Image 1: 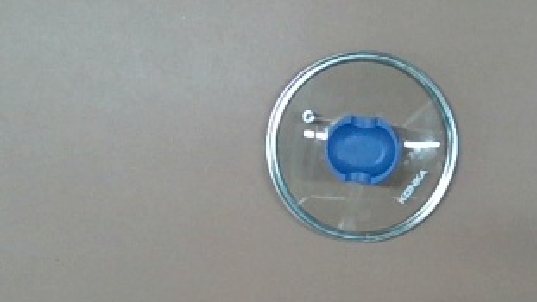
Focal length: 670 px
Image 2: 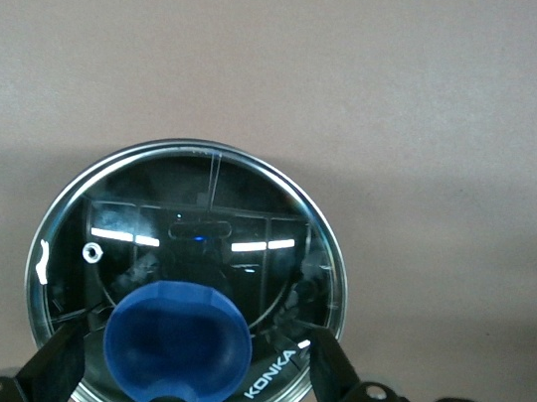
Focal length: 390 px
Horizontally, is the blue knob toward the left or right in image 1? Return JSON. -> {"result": "right"}
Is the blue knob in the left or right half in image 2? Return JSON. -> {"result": "left"}
